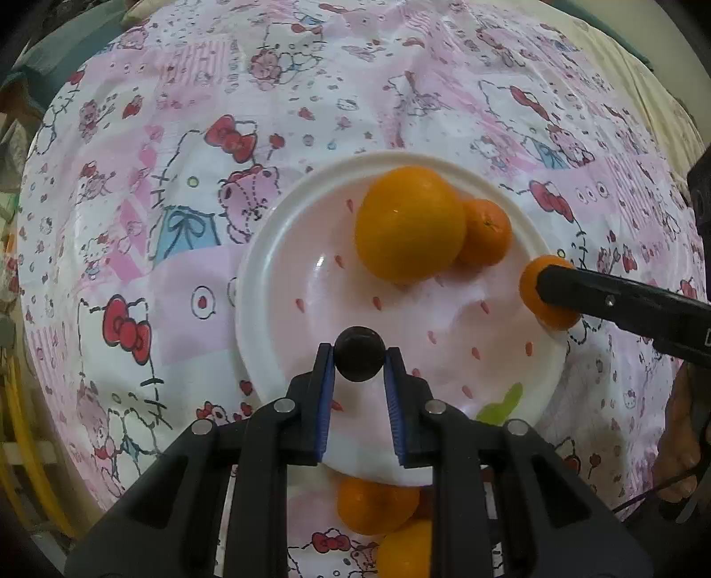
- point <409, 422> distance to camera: 7.4 centimetres
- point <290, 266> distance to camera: 15.0 centimetres
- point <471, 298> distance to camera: 16.8 centimetres
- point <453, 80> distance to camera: 22.9 centimetres
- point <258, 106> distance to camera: 18.9 centimetres
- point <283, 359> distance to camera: 13.1 centimetres
